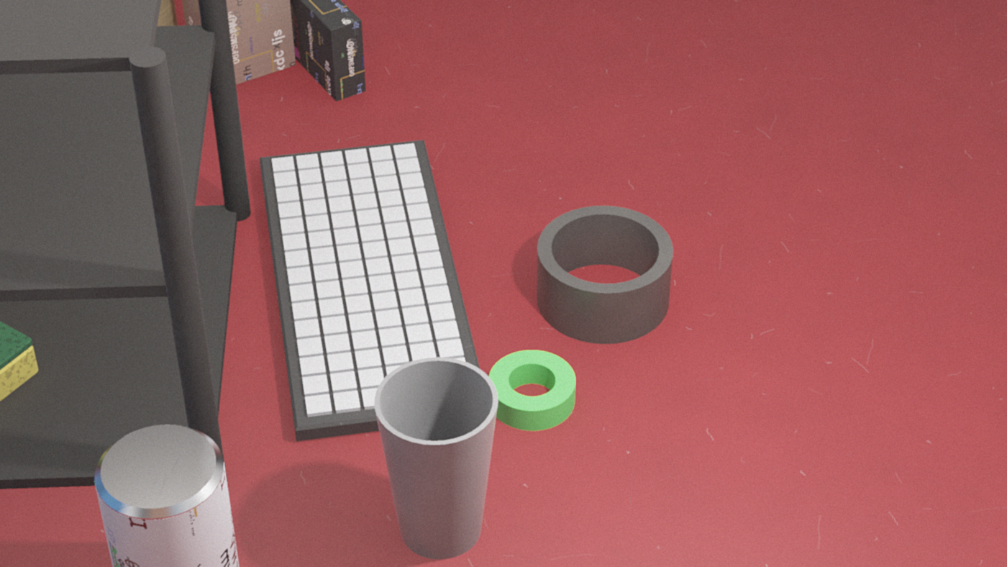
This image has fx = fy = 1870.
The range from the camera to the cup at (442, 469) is 1.10m.
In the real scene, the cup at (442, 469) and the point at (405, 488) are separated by 0.04m, point to point.
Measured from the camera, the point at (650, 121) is 1.51m away.
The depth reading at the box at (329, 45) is 1.50m.
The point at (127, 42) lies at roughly 1.01m from the camera.
